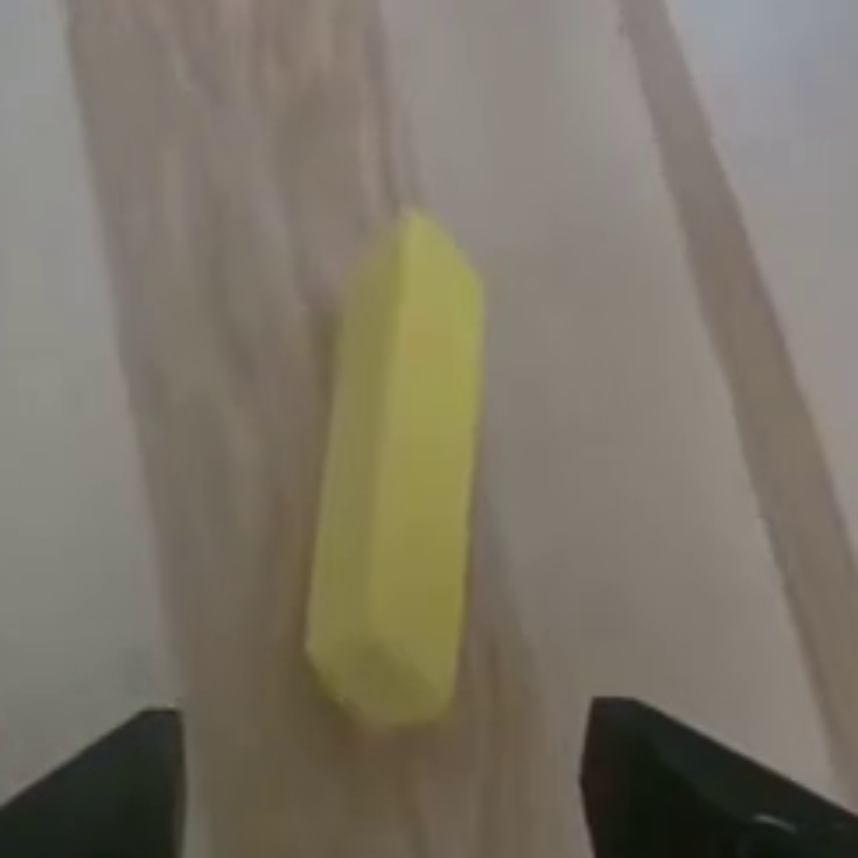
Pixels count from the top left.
The breadth of the yellow eraser at (x=383, y=625) is about 0.7 inches.
The maximum extent of the yellow eraser at (x=383, y=625) is roughly 2.6 inches.
